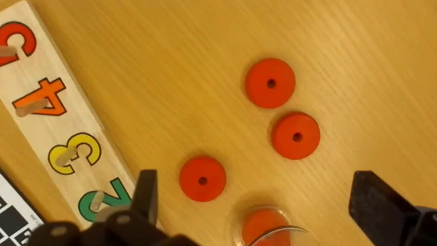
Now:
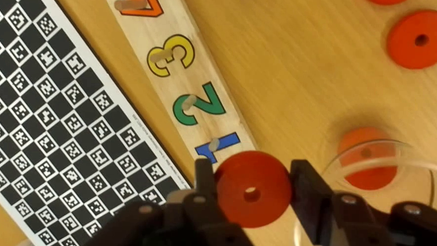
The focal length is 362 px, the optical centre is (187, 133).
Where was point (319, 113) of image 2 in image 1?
[221, 199]
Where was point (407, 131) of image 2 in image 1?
[293, 210]
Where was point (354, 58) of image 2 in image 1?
[247, 150]
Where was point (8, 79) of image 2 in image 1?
out of view
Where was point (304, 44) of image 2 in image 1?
[204, 139]
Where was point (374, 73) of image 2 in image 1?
[263, 162]
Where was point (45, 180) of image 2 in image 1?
out of view
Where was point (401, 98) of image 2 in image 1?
[286, 182]
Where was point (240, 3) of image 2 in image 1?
[144, 103]
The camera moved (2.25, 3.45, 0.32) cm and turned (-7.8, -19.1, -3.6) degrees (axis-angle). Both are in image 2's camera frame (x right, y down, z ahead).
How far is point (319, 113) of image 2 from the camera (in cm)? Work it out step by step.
Match in image 1: (221, 199)
Lens distortion: small
Without the rotation = (221, 199) rotated by (7.8, 19.1, 3.6) degrees = (347, 158)
Shift in y = 158 − 113 = 45 px
Pixels from centre = 158 − 133 = 25 px
Depth = (focal length × move down − pixels from centre × move ahead) / shift = (362 × 3.45 − 25 × 0.32) / 45 = (1248.9 − 8) / 45 = 1240.9 / 45 = 27.6 cm
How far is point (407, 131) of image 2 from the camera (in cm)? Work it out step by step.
Match in image 1: (293, 210)
Lens distortion: small
Without the rotation = (293, 210) rotated by (7.8, 19.1, 3.6) degrees = (435, 180)
Shift in y = 180 − 131 = 49 px
Pixels from centre = 180 − 133 = 47 px
Depth = (focal length × move down − pixels from centre × move ahead) / shift = (362 × 3.45 − 47 × 0.32) / 49 = (1248.9 − 15.04) / 49 = 1233.86 / 49 = 25.2 cm
